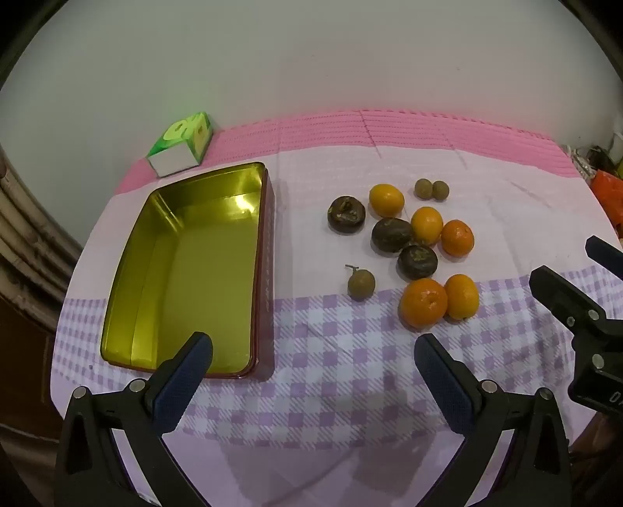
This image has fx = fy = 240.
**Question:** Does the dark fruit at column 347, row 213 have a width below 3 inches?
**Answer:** yes

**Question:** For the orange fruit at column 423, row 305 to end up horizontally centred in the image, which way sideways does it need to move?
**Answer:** left

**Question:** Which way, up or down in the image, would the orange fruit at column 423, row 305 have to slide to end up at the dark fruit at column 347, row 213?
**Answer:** up

